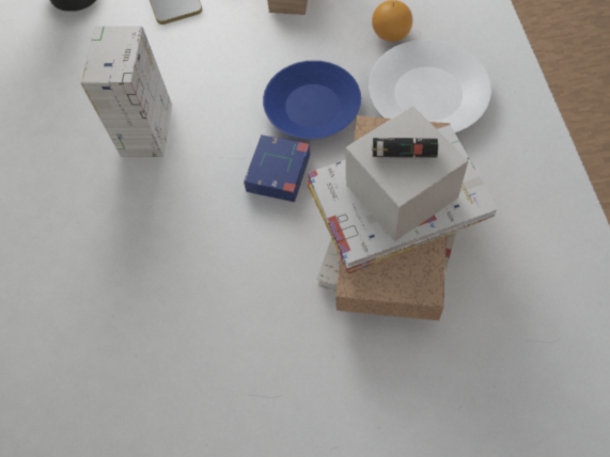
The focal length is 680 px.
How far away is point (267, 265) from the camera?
876 millimetres

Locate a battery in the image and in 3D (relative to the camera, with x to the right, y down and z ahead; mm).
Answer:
(405,147), at (107, -86, 714)

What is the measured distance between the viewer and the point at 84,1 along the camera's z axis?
3.571ft

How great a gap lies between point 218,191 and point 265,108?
0.140 metres

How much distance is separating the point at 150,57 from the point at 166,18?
21.0 centimetres

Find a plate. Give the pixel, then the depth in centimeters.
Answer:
(312, 99), 98.8 centimeters

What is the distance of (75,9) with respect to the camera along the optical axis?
1.093m

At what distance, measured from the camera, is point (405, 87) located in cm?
98.8

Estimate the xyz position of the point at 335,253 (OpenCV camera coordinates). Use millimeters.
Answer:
(39, 32, 854)

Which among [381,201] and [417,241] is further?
[417,241]

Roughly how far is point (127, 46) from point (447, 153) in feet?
1.369

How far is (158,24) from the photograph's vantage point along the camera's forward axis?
107.9 centimetres

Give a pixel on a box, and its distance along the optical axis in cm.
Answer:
(127, 90), 83.0 cm

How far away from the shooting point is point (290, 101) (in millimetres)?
988

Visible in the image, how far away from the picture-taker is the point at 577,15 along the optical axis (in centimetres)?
208.6

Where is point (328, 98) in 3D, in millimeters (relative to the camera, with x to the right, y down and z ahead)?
(35, -190, 987)

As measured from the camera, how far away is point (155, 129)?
920 mm

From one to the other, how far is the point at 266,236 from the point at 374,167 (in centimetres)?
22.3

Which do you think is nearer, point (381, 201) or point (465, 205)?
point (381, 201)
